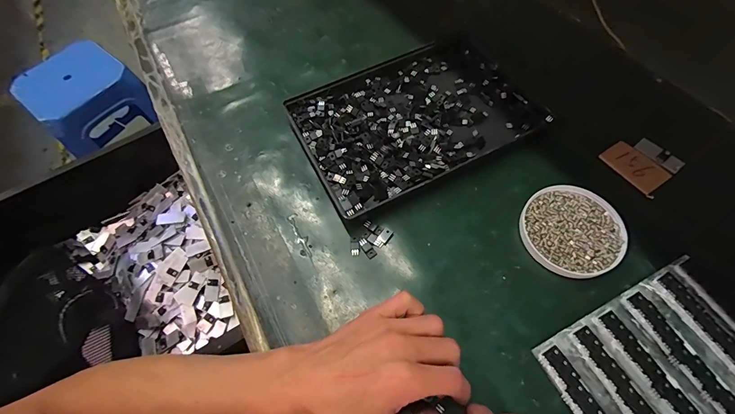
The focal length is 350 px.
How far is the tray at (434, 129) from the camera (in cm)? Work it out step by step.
Endpoints: (334, 207), (545, 106)
Physical span ≈ 29.6 cm
Span in pixels = √((545 − 334)² + (207 − 106)²) = 234 px
Depth = focal length × physical span ÷ span in pixels = 350 × 29.6 ÷ 234 = 44.3 cm
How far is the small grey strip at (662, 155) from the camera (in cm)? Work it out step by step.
Endpoints: (639, 141), (680, 169)
Physical span ≈ 5.8 cm
Span in pixels = √((680 − 639)² + (169 − 141)²) = 50 px
Depth = focal length × physical span ÷ span in pixels = 350 × 5.8 ÷ 50 = 40.6 cm
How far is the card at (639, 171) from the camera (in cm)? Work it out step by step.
Endpoints: (610, 146), (660, 185)
Physical span ≈ 7.3 cm
Span in pixels = √((660 − 610)² + (185 − 146)²) = 63 px
Depth = focal length × physical span ÷ span in pixels = 350 × 7.3 ÷ 63 = 40.6 cm
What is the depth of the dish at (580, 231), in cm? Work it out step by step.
Endpoints: (519, 232), (627, 232)
Physical span ≈ 11.2 cm
Span in pixels = 627 − 519 = 108 px
Depth = focal length × physical span ÷ span in pixels = 350 × 11.2 ÷ 108 = 36.3 cm
